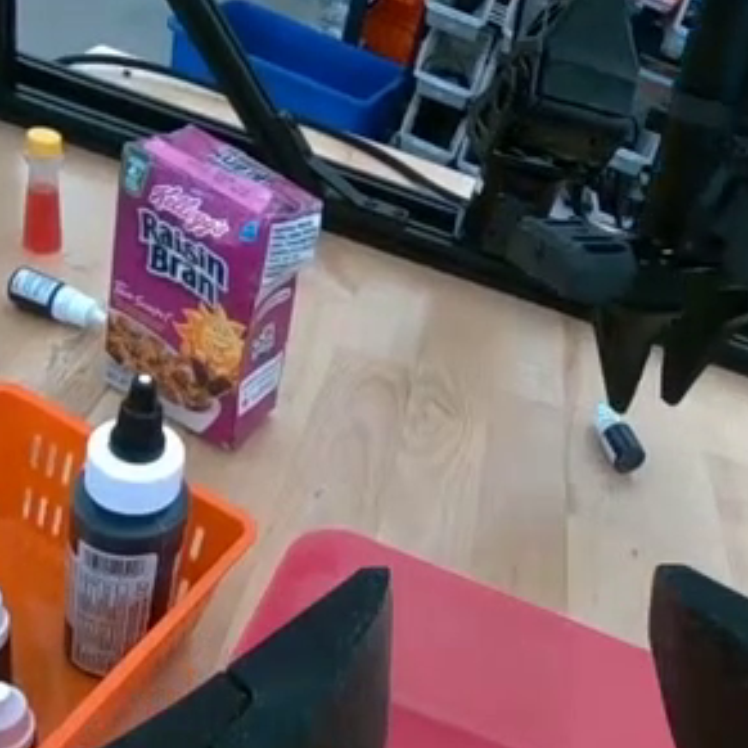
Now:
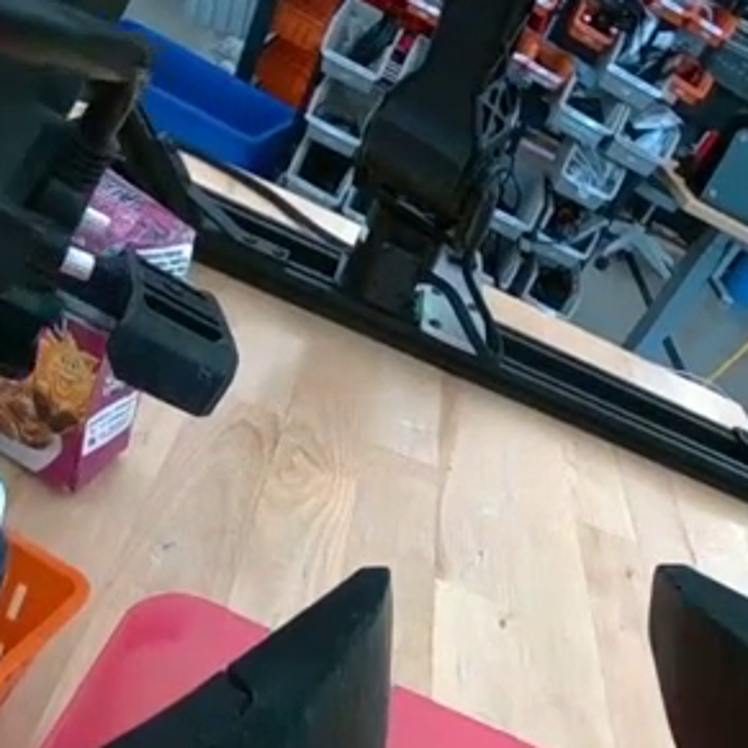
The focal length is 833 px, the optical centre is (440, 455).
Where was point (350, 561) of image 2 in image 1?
[481, 500]
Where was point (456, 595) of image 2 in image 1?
[587, 527]
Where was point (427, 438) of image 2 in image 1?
[553, 381]
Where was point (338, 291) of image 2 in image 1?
[457, 245]
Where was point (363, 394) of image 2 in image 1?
[489, 343]
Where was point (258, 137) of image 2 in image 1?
[368, 100]
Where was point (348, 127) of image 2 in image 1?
[456, 78]
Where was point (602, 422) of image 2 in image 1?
[730, 354]
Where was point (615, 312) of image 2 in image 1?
hidden
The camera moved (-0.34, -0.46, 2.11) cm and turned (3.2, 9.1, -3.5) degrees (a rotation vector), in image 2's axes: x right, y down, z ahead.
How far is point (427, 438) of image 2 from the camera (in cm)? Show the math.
In image 1: (553, 381)
Lens distortion: small
With the camera's turn undone = (553, 381) rotated by (-3.2, -9.1, 3.5) degrees = (423, 431)
Disparity in y = 431 - 438 = -7 px, too small to triangulate
Estimated depth ~ 51.0 cm
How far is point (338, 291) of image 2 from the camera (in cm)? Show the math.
In image 1: (457, 245)
Lens distortion: small
With the camera's turn undone = (457, 245) rotated by (-3.2, -9.1, 3.5) degrees = (336, 290)
Disparity in x = 336 - 338 = -2 px, too small to triangulate
Estimated depth ~ 56.7 cm
